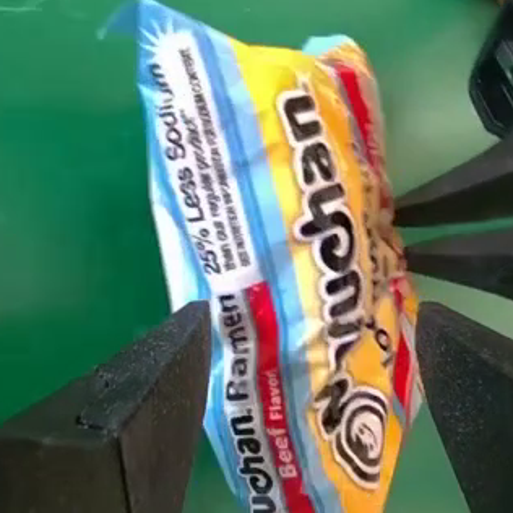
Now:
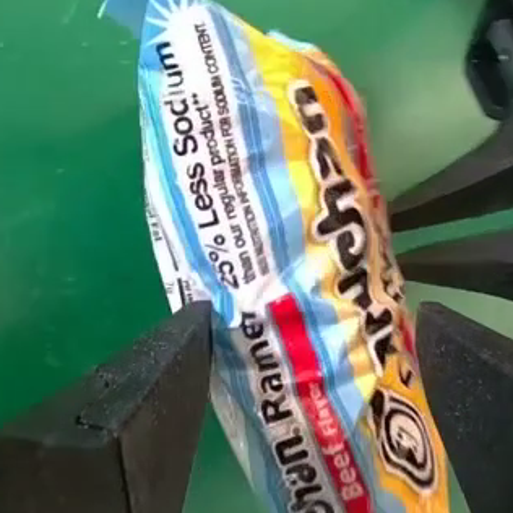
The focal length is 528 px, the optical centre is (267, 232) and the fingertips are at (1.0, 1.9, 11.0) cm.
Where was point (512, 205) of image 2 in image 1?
out of view
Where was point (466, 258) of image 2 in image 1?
[475, 252]
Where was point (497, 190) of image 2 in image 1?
[503, 195]
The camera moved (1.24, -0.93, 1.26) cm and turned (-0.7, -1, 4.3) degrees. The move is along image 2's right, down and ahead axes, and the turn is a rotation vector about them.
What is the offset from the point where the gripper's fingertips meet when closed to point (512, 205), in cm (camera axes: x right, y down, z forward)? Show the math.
In image 1: out of view, so can't triangulate
Depth ≈ 21.7 cm
Right of the camera = (x − centre x) × depth ÷ focal length = (512 − 267) × 21.7 ÷ 528 = 10.1 cm
Down from the camera = (y − centre y) × depth ÷ focal length = (205 − 232) × 21.7 ÷ 528 = -1.1 cm
Offset = (right, down, depth) − fingertips = (10.1, -1.1, 21.7) − (1.0, 1.9, 11.0) = (9.1, -3.0, 10.7) cm
Between the fingers? no
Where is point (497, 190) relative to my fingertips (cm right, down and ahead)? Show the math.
In image 1: (503, 195)
Lens distortion: small
With the camera's turn undone = (503, 195) rotated by (0.7, 1, -4.3) degrees = (511, 170)
Disparity in y = 170 − 190 = -20 px
Pixels from centre = 170 − 232 = -62 px
Depth = (focal length × move down − pixels from centre × move ahead) ÷ disparity = (528 × (-0.93) − (-62) × 1.26) ÷ (-20) = (-491.04 − (-78.12)) ÷ (-20) = -412.92 ÷ (-20) = 20.6 cm
Right of the camera = (x − centre x) × depth ÷ focal length = (497 − 267) × 20.6 ÷ 528 = 9.0 cm
Down from the camera = (y − centre y) × depth ÷ focal length = (190 − 232) × 20.6 ÷ 528 = -1.6 cm
Offset = (right, down, depth) − fingertips = (9.0, -1.6, 20.6) − (1.0, 1.9, 11.0) = (8.0, -3.5, 9.6) cm
Between the fingers? no
